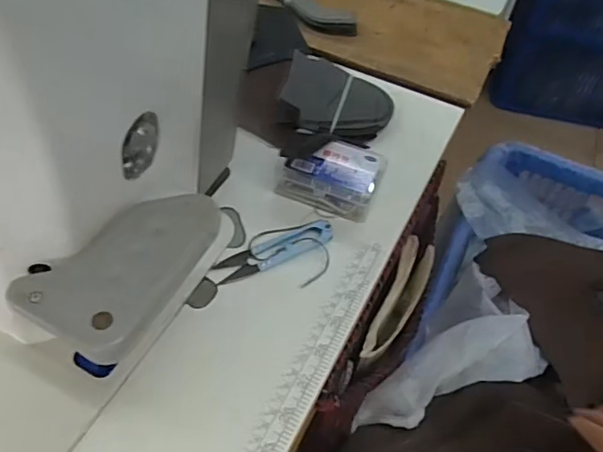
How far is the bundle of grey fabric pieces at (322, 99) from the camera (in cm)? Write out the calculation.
Edge pixels: (283, 84), (389, 120)
Actual span: about 10.8 cm
Apparent span = sqrt((389 - 283)^2 + (120 - 84)^2) = 112 px
Focal length: about 550 px
Distance = focal length * actual span / apparent span = 550 * 10.8 / 112 = 53.0 cm
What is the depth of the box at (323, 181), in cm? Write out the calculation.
Edge pixels: (285, 160), (374, 192)
Actual span: about 8.0 cm
Apparent span = sqrt((374 - 285)^2 + (192 - 160)^2) = 95 px
Distance = focal length * actual span / apparent span = 550 * 8.0 / 95 = 46.3 cm
